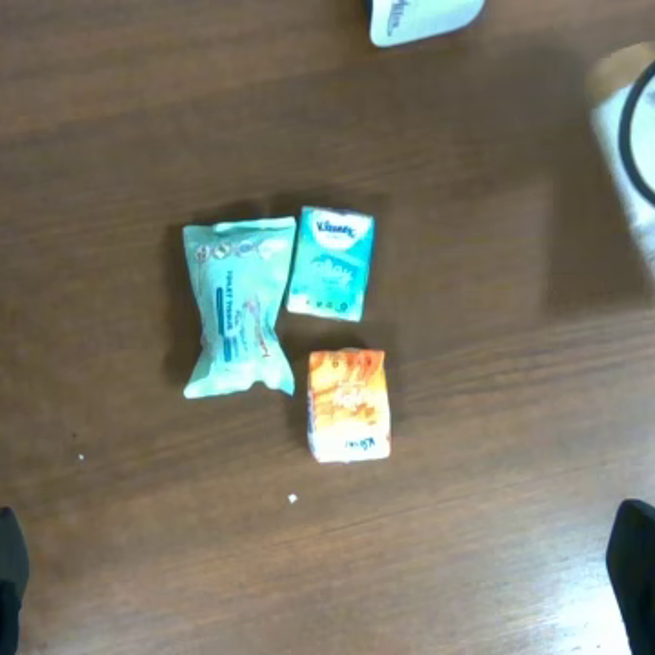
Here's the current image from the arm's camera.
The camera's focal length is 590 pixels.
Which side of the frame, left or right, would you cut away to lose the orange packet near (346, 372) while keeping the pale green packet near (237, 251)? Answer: Right.
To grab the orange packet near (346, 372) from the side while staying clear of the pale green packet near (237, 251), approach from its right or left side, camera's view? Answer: Right.
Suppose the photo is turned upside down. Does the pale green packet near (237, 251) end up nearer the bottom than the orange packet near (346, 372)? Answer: Yes.
